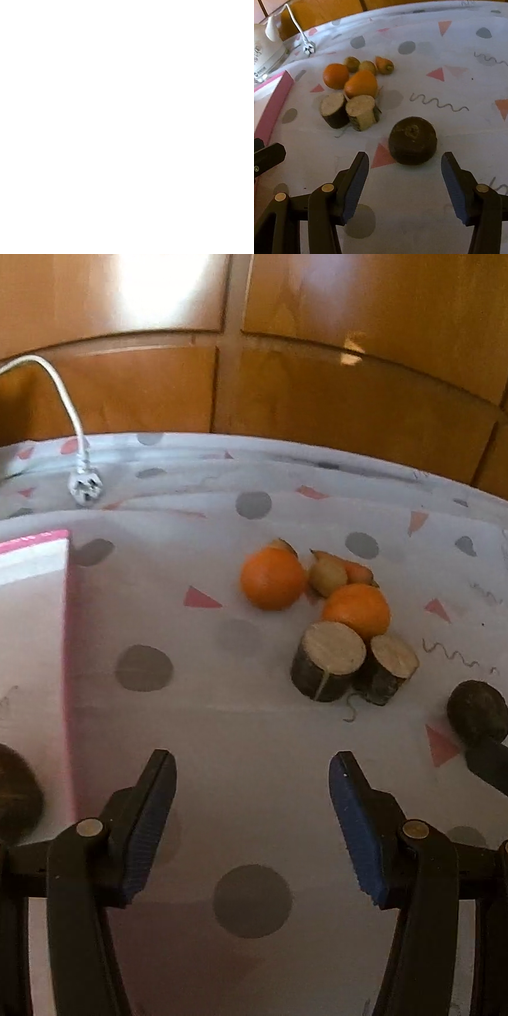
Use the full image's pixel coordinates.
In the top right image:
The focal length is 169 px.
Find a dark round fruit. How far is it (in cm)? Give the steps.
Position in the image: (412, 140)
Opposite edges: (388, 141), (437, 141)
Size in the image = 437 - 388 = 49 px
True size ≈ 4.1 cm
Depth = focal length * true size / size in the image = 169 * 4.1 / 49 = 14.1 cm
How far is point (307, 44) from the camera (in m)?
0.343
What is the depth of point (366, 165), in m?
0.106
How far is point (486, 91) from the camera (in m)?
0.177
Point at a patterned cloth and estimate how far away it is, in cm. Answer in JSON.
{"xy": [504, 61], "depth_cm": 20.3}
